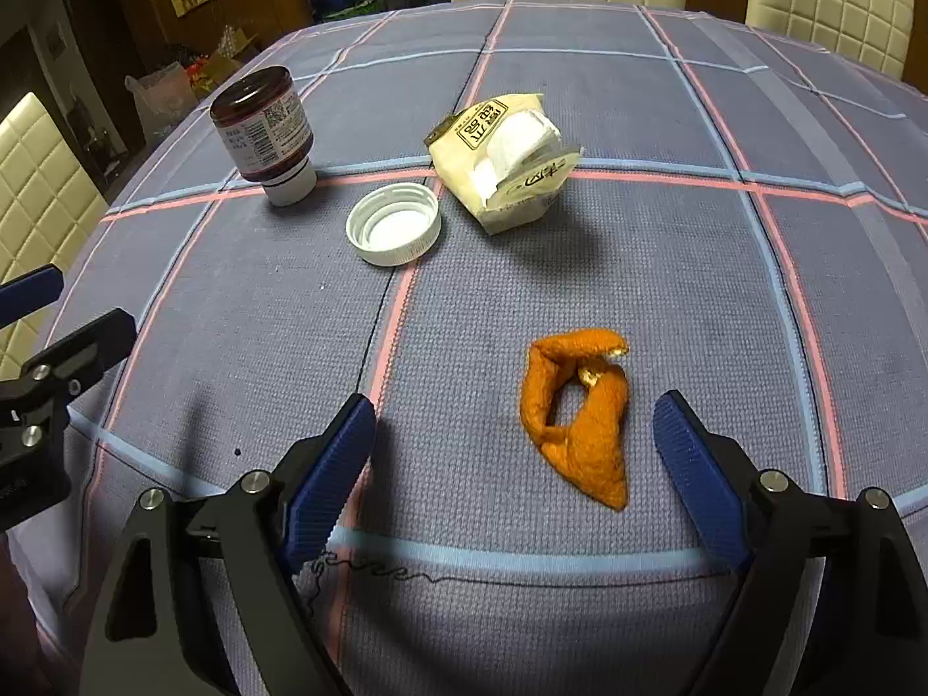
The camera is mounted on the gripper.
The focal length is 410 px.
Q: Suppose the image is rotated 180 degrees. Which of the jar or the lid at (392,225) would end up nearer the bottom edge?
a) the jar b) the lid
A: a
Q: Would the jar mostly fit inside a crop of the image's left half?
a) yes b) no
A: a
